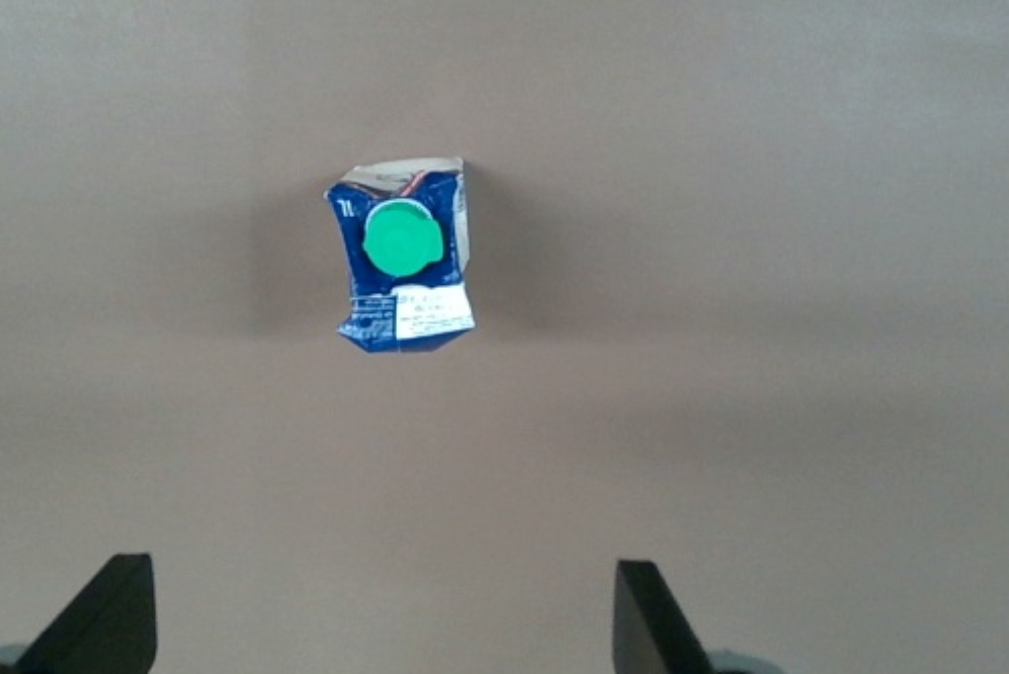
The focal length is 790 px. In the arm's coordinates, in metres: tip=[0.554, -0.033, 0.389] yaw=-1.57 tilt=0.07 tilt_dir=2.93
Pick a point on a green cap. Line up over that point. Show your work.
Green cap: pixel (405, 239)
Where the gripper would land: (421, 349)
Gap right in the image ≈ -0.005 m
Gap up in the image ≈ 0.050 m
Image right, in the arm's axes = (cos(yaw), sin(yaw)) = (cos(-1.57), sin(-1.57)) = (0.001, -1.000)
Image up, in the arm's axes = (-sin(yaw), cos(yaw)) = (1.000, 0.001)
Move = gap right · image right + gap up · image up = -0.005 · (0.001, -1.000) + 0.050 · (1.000, 0.001) = (0.050, 0.005) m
Goal = tip + move = (0.554, -0.033) + (0.050, 0.005) = (0.604, -0.028) m
Length of the move = √(0.050² + 0.005²) = 0.050 m
Lined up before moving (within 0.02 m)? 0.050 ≥ 0.02, so no
